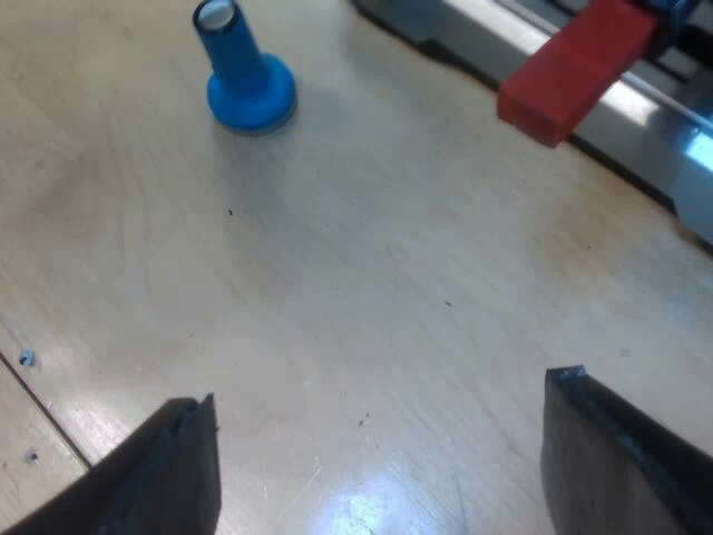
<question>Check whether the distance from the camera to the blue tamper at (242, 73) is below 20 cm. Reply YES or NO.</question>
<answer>NO</answer>
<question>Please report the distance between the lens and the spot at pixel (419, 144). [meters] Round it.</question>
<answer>0.38 m</answer>
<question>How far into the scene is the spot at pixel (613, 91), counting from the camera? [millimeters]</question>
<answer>311 mm</answer>
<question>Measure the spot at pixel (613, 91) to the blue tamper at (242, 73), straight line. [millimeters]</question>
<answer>185 mm</answer>
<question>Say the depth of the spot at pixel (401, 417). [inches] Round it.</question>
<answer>13 in</answer>
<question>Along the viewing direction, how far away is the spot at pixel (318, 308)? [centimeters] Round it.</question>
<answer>35 cm</answer>
